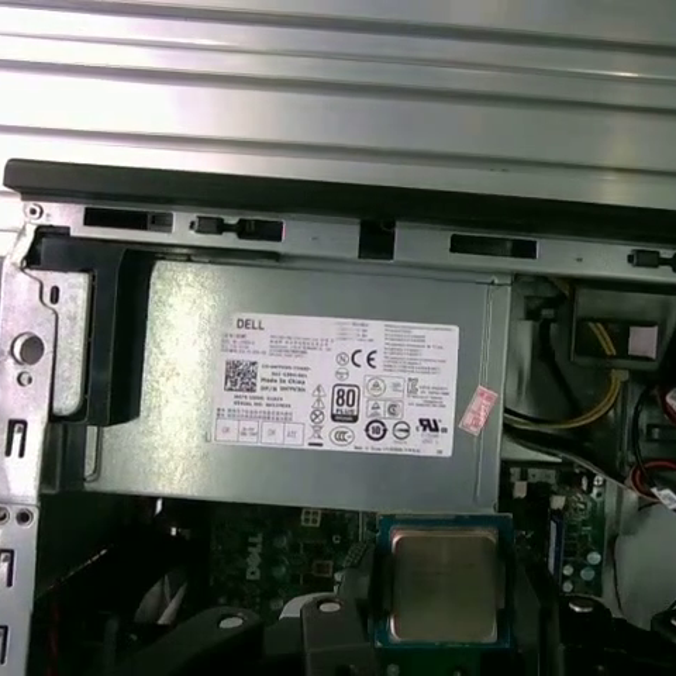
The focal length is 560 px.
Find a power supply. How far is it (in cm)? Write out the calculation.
Position in the image: (302, 387)
Edges: (142, 372), (482, 396)
Span in pixels = sqrt((482 - 142)**2 + (396 - 372)**2) = 341 px
Actual span ~ 11.0 cm
Depth = focal length * actual span / span in pixels = 560 * 11.0 / 341 = 18.1 cm
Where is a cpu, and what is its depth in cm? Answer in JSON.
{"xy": [445, 582], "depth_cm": 14.9}
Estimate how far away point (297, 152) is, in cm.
33.8
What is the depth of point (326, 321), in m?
0.180
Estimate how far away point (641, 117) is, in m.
0.346
